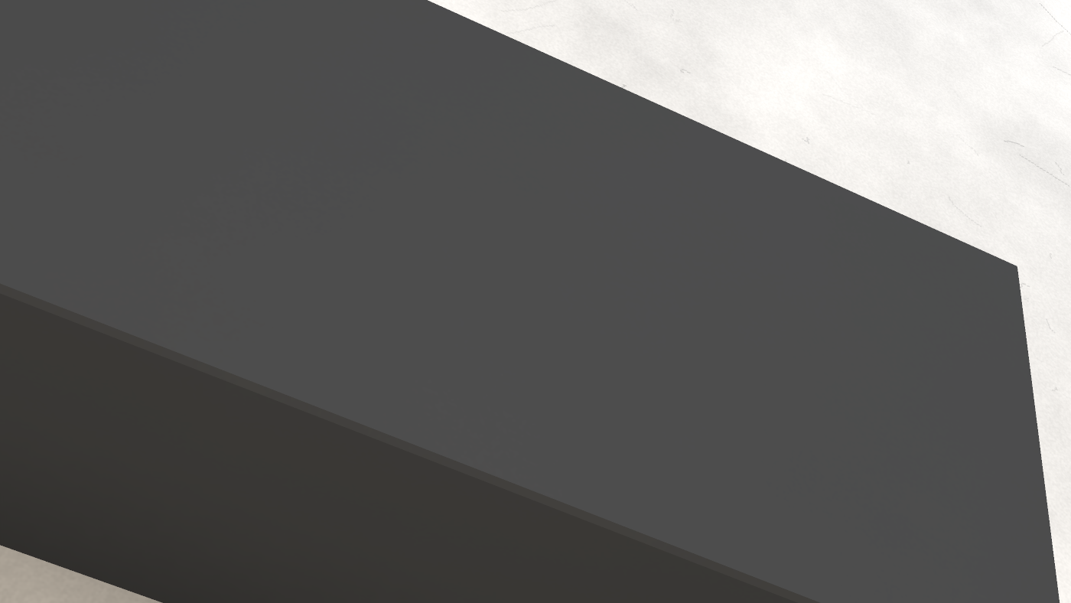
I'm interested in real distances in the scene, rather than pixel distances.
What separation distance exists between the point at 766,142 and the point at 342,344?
204mm

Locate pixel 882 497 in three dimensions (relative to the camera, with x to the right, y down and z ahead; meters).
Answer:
(0.052, 0.029, 0.198)

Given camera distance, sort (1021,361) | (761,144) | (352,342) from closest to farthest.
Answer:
(352,342), (1021,361), (761,144)

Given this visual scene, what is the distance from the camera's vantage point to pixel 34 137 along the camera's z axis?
177 millimetres

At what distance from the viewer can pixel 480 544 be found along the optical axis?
0.600 ft

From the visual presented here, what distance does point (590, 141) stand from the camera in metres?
0.223

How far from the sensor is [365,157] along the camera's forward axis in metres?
0.199

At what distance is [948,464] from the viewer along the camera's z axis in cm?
20.8

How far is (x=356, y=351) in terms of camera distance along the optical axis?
176mm

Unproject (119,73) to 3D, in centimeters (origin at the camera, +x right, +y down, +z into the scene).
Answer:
(-6.0, -3.3, 19.1)

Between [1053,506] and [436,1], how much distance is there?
19.4 centimetres

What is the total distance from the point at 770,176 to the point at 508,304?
68mm

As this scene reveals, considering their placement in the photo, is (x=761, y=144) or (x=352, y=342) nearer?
(x=352, y=342)

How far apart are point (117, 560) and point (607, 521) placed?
7.9 centimetres

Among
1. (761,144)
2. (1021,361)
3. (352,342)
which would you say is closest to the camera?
(352,342)

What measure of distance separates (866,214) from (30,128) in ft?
0.470

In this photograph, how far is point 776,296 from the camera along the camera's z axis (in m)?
0.217

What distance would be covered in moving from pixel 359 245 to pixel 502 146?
0.119ft

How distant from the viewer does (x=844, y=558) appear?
18.7 centimetres

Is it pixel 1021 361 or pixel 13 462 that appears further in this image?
pixel 1021 361

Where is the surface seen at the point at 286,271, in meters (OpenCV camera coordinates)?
(-0.034, -0.004, 0.180)

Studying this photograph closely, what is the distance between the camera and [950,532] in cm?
19.9
